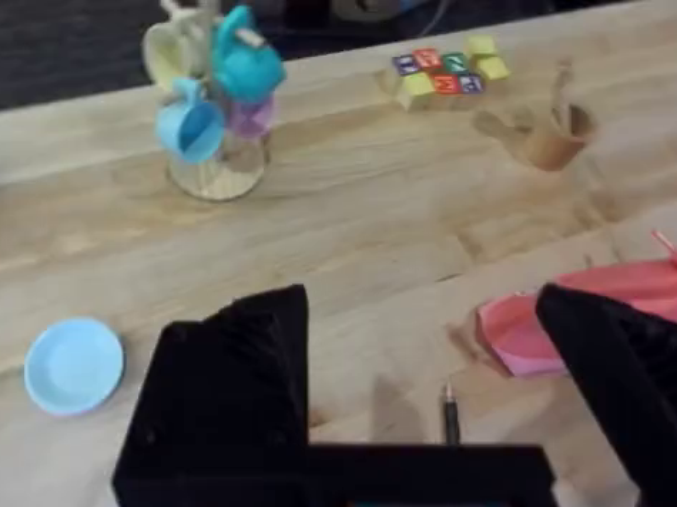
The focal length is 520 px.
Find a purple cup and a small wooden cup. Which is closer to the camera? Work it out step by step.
Purple cup: pixel (250, 114), depth ~ 51.5 cm
Small wooden cup: pixel (552, 147), depth ~ 58.4 cm
Compare the depths: 51.5 < 58.4
Answer: purple cup
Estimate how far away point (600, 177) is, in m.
0.622
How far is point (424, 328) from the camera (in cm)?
51.4
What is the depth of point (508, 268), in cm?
55.3
